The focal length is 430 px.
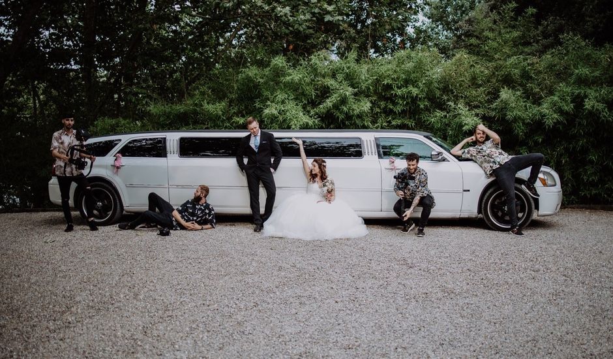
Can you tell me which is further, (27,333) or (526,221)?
(526,221)

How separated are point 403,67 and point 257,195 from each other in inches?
168

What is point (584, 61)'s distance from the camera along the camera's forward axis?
962 cm

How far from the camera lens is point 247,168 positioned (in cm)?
718

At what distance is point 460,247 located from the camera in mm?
5871

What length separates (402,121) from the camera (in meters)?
9.26

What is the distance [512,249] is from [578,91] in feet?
15.5

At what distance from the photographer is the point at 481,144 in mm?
6996

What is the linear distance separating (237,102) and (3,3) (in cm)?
689

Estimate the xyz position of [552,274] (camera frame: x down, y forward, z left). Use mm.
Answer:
(1028, 4695, -2667)

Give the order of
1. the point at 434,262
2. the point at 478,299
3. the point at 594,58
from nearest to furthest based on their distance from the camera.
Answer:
1. the point at 478,299
2. the point at 434,262
3. the point at 594,58

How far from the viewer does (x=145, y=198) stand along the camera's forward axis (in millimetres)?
7633

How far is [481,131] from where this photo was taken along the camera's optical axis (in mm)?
6836

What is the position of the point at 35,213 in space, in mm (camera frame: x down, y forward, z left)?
(770, 9750, 6097)

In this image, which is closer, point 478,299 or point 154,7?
point 478,299

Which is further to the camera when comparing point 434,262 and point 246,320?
point 434,262

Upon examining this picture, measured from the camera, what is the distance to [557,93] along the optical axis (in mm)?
8891

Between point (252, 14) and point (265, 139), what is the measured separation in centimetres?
512

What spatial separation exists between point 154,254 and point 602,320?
15.8ft

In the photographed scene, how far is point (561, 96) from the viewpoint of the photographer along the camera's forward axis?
348 inches

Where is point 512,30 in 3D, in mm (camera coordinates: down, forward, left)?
(-3560, 10352, -4915)

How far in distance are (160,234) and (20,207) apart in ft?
19.1

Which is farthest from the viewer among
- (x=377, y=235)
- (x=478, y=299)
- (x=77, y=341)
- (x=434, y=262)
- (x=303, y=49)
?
(x=303, y=49)
